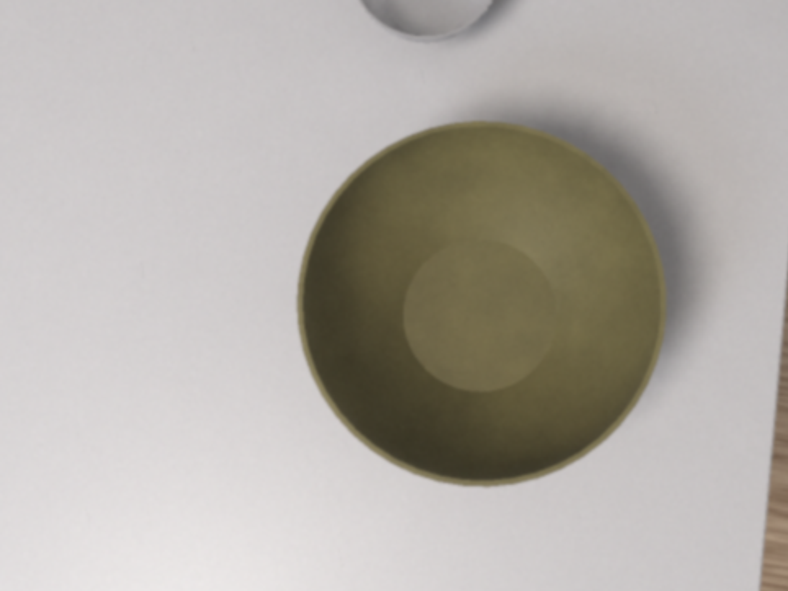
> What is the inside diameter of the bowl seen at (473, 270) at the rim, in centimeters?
20.8
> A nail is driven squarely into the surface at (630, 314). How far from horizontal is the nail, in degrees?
30
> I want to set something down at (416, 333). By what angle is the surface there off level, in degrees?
1
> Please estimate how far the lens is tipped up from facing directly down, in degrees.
10
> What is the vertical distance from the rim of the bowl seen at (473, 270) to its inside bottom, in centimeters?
8.1
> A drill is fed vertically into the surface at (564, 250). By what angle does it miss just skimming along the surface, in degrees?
47
